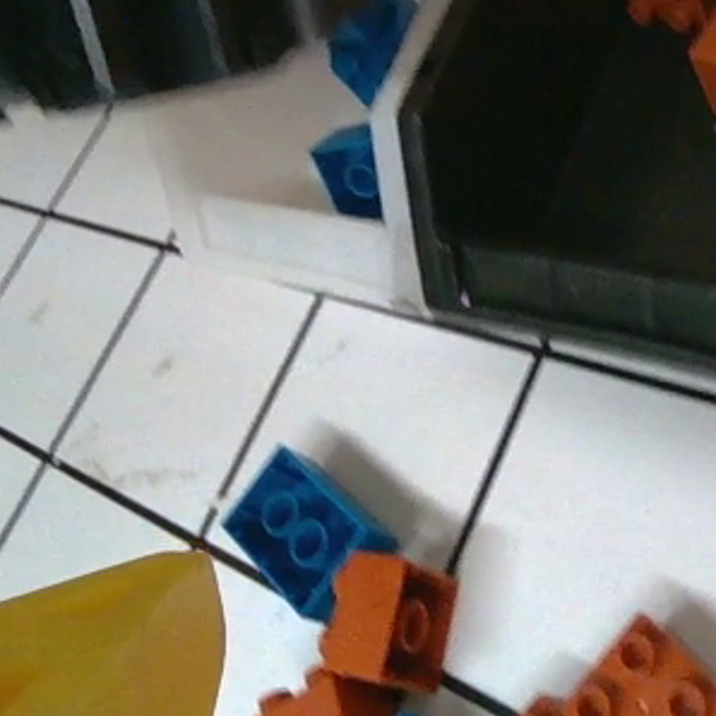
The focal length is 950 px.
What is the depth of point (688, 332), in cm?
24.3
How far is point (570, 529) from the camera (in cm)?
27.2
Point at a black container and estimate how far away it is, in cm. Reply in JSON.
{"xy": [587, 203], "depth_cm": 31.9}
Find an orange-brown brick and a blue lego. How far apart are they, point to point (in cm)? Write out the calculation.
Orange-brown brick: pixel (649, 712), depth ≈ 22.2 cm
Blue lego: pixel (299, 524), depth ≈ 29.1 cm
Gap across the image ≈ 9.9 cm
Depth gap = 29.1 − 22.2 = 6.9 cm
Straight-line distance = √(gap across the image² + depth gap²) = √(9.9² + 6.9²) = 12.1 cm
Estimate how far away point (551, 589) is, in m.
0.27
